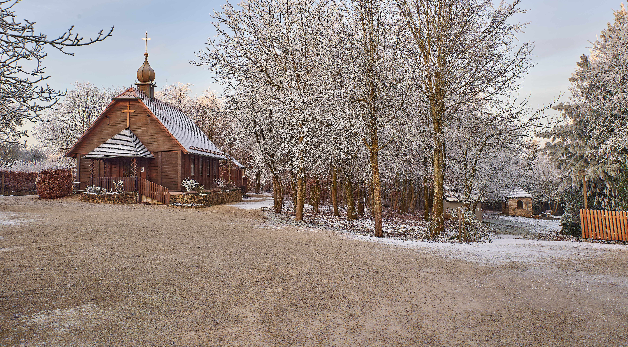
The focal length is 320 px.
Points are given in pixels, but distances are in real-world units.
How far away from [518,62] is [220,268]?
13.5 metres

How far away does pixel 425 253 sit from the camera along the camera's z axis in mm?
8397

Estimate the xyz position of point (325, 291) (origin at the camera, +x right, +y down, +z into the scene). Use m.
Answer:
(0.19, 1.91, 5.14)

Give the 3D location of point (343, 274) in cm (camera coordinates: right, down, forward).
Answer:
(57, 195, 616)

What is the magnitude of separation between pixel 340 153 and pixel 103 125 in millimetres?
20754

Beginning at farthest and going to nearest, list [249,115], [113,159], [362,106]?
1. [113,159]
2. [249,115]
3. [362,106]

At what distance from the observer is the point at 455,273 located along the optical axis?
6.47 m

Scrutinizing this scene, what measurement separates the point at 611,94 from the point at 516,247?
34.9 ft

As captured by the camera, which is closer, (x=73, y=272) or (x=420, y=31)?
(x=73, y=272)

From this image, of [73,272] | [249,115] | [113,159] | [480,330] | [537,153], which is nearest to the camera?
[480,330]

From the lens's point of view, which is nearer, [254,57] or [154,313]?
[154,313]

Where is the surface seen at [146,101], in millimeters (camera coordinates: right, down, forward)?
(-12909, -5558, 24366)

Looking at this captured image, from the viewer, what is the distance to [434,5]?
1369cm

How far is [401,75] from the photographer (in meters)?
12.3

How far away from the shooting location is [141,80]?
2759 cm

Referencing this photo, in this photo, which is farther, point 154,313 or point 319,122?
point 319,122

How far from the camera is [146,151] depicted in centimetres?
2265

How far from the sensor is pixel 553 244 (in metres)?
11.3

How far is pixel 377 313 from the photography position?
438 cm

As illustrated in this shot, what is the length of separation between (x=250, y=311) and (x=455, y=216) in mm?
13331

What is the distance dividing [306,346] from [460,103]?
13.4m

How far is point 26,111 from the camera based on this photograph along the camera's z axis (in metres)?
5.66

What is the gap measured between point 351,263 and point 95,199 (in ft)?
61.9
